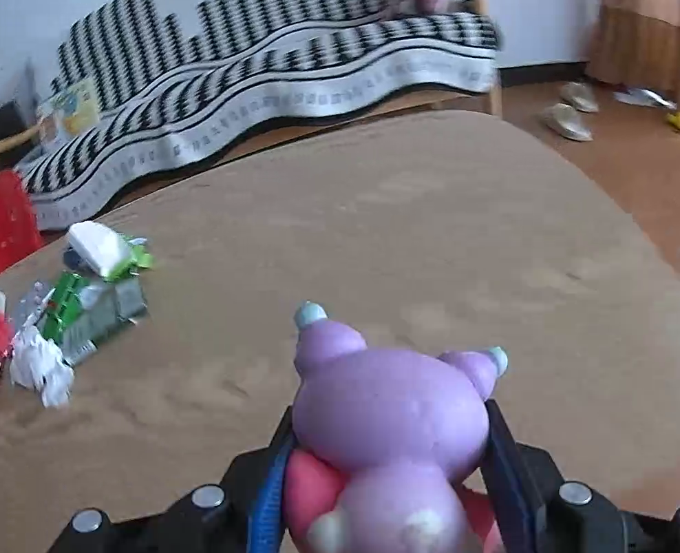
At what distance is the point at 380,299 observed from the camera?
0.996 ft

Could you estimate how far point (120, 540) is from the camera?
0.064m

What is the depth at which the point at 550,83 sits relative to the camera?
179.5 centimetres

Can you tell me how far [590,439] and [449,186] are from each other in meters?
0.273

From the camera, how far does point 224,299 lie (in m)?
0.350

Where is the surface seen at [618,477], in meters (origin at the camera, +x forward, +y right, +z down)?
(0.164, 0.142, 0.103)

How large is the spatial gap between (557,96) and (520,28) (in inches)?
15.20

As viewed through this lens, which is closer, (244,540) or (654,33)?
(244,540)

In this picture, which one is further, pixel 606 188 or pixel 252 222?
pixel 606 188

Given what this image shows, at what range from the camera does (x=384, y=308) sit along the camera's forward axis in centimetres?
29.6

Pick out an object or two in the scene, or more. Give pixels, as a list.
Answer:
- black-and-white patterned sofa [280, 47]

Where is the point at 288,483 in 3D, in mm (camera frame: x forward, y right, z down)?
(87, -13, 47)

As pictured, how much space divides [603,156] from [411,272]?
51.05 inches

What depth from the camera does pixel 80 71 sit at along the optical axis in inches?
51.39

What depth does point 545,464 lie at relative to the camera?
3.07 inches

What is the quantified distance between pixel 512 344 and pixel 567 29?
7.072 ft

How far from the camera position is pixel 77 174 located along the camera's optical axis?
3.378 feet

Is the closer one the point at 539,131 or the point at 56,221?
the point at 56,221
